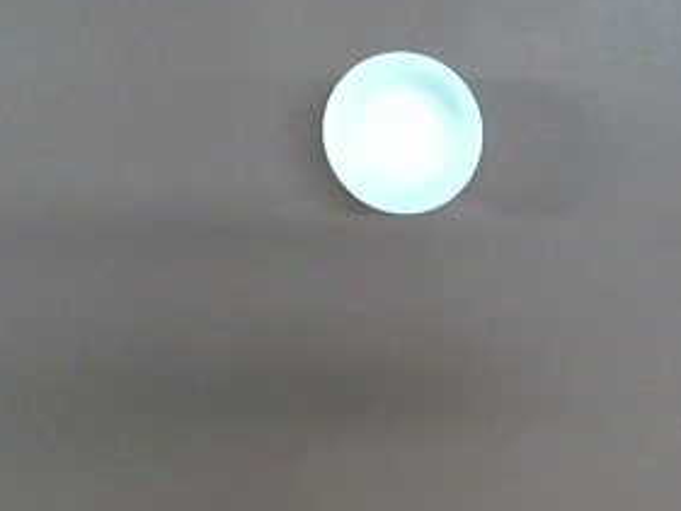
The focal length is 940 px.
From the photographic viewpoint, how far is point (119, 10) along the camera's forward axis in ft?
1.787

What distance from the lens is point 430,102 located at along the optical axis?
0.473 metres

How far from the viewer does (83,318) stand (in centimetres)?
57.5

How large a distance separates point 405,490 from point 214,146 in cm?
22.9

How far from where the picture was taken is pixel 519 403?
0.539 m

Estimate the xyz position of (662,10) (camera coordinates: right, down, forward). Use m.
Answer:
(0.175, -0.134, 0.494)

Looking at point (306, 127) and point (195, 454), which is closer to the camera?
point (306, 127)

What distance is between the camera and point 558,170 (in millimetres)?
516

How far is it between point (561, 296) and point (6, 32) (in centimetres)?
34.4

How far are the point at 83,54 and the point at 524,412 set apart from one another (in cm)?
32.2

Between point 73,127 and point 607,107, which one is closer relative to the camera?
point 607,107

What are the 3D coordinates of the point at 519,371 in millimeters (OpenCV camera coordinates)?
(104, 68, 536)

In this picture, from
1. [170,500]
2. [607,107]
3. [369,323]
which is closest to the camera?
[607,107]

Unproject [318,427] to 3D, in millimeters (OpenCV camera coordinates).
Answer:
(-12, 102, 561)

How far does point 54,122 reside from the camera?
561 mm

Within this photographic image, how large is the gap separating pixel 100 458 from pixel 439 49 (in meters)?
0.315

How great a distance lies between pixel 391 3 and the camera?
1.703 feet

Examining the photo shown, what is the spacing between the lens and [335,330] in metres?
0.551

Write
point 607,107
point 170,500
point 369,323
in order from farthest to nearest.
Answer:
point 170,500 > point 369,323 > point 607,107

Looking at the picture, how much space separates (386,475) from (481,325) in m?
0.108

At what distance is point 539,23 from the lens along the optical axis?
50.7 cm

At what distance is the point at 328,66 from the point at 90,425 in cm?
25.6

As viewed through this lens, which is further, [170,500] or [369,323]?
[170,500]
